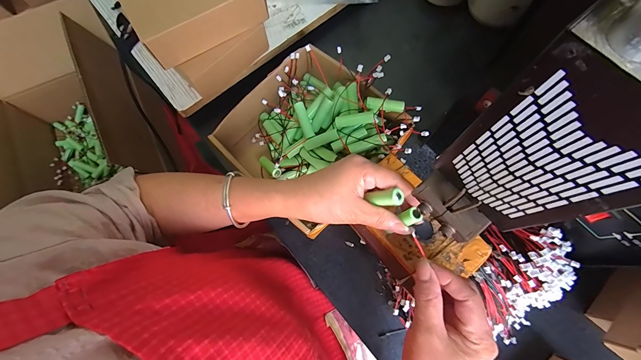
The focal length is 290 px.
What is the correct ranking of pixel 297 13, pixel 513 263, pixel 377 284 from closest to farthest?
1. pixel 513 263
2. pixel 377 284
3. pixel 297 13

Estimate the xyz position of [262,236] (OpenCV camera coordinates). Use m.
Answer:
(-0.095, 0.094, 0.481)

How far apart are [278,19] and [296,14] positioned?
3.1 cm

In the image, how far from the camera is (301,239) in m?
0.415

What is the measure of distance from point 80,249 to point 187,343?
0.352 ft

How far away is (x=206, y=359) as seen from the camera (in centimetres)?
19.2

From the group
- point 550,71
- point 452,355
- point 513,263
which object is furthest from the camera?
point 513,263

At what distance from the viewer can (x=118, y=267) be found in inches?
8.83

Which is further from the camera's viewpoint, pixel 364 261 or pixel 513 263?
pixel 364 261

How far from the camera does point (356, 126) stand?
367 millimetres

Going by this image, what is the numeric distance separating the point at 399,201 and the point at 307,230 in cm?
13.0

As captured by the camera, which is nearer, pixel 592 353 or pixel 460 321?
pixel 460 321

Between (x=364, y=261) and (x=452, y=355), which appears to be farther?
(x=364, y=261)

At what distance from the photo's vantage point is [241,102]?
0.406 metres

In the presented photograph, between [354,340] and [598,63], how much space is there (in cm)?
44.4

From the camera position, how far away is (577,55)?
9.2 cm

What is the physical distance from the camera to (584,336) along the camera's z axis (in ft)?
1.208

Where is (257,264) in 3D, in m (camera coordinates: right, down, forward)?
(-0.074, 0.098, 0.339)

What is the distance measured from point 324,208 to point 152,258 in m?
0.162

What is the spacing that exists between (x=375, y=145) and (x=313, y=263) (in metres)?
0.183

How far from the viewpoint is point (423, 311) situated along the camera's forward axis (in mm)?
236

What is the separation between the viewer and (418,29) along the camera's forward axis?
1.649ft

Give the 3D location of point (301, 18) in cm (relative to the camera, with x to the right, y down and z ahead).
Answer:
(-3.2, -26.4, 47.3)
